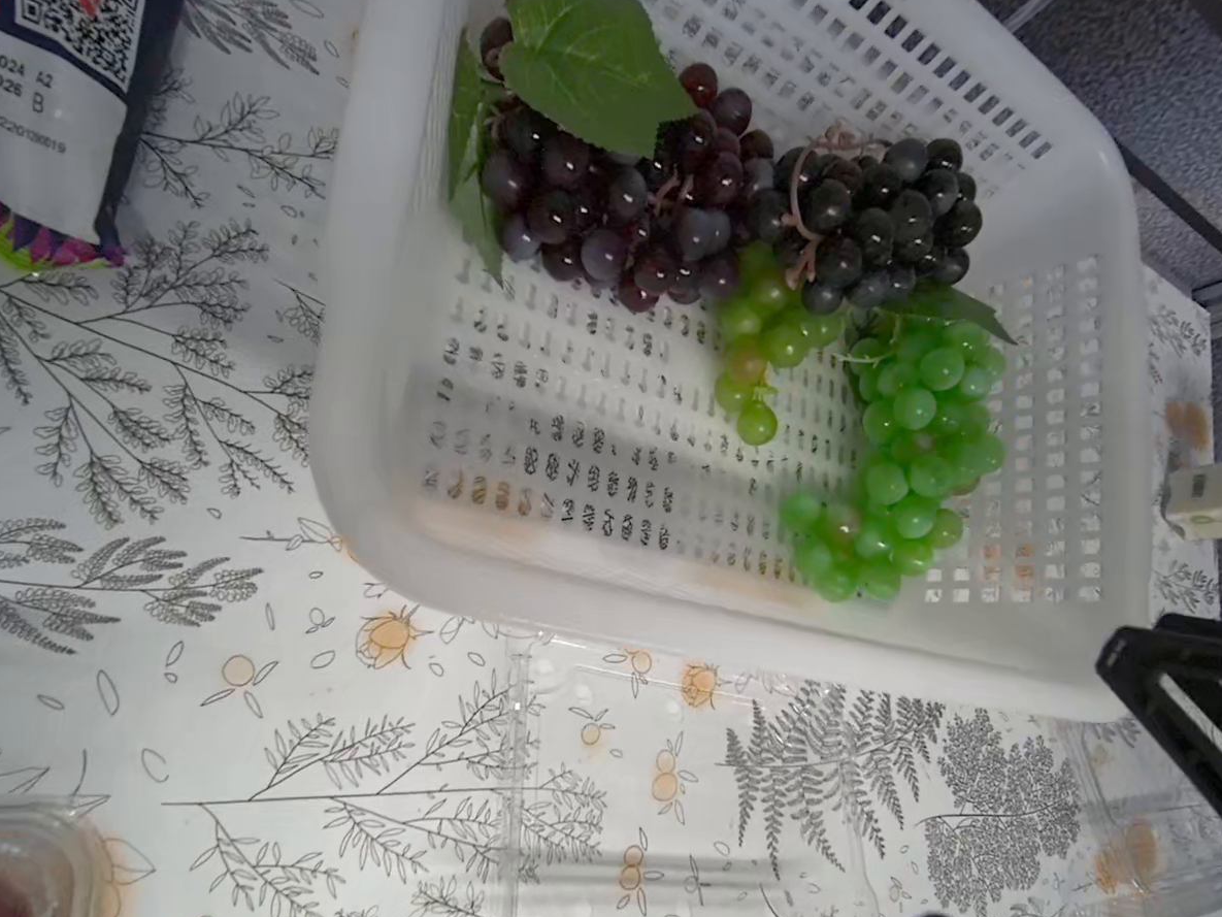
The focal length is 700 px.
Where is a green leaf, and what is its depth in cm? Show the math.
Location: (586, 70)
Opposite edges: (510, 17), (691, 113)
Size in the image = √((691 - 510)² + (113 - 17)²) = 205 px
True size ≈ 7.2 cm
Distance from the camera = focal length × true size / size in the image = 700 × 7.2 / 205 = 24.6 cm
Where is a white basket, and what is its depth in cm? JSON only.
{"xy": [538, 478], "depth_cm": 28.1}
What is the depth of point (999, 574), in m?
0.348
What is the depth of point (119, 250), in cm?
20.8
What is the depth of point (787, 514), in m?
0.335
